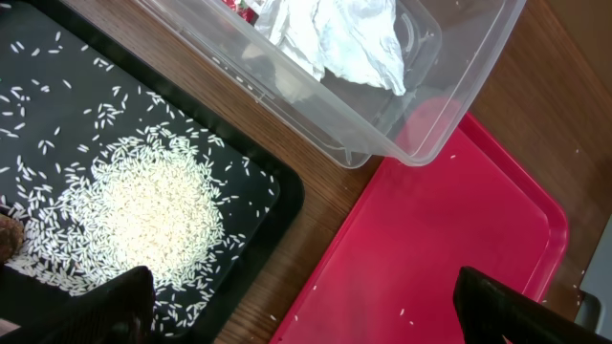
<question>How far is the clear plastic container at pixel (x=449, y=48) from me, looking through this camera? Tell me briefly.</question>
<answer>Depth: 11.9 in.</answer>
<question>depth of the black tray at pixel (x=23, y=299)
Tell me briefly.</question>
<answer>8.9 in or so.</answer>
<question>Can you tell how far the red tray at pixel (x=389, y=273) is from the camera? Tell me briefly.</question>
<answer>Approximately 13.1 in.</answer>
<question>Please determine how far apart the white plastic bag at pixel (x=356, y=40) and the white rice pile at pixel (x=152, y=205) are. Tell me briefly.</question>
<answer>9.1 in or so.</answer>
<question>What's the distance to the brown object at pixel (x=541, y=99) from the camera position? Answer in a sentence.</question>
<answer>I'd estimate 15.8 in.</answer>
